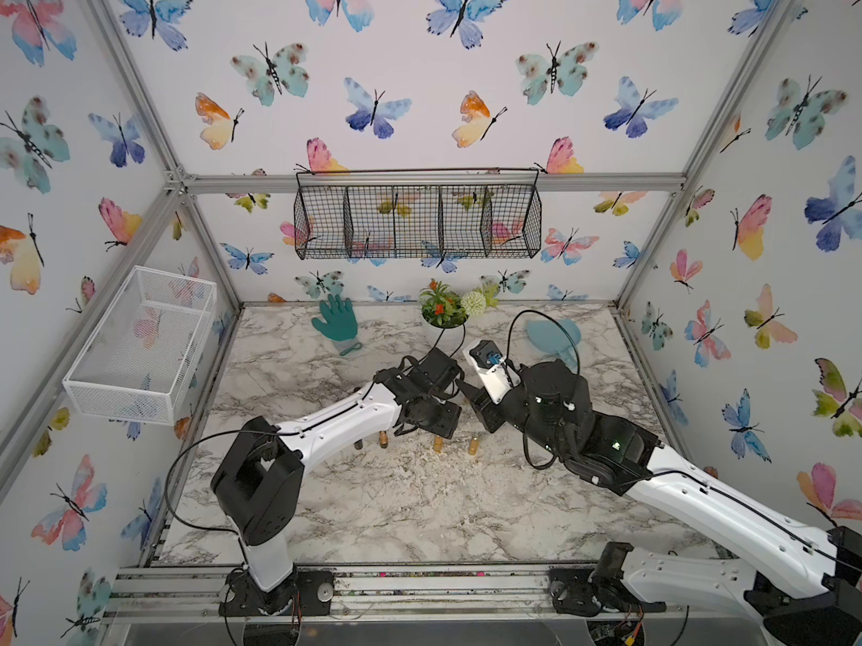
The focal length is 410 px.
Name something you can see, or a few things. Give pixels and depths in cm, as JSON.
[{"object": "aluminium base rail", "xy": [137, 594], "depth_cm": 76.3}, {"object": "artificial flower plant", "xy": [441, 306], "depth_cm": 100.1}]
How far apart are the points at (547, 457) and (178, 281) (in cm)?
85.9
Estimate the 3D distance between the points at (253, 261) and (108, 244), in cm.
40.3
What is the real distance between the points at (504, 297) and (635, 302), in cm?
38.7
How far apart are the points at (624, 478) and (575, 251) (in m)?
0.81
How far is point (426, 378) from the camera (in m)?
0.67
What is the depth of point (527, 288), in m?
1.24
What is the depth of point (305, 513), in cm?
85.1
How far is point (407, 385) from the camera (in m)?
0.62
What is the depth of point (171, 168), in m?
0.91
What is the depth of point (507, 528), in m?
0.83
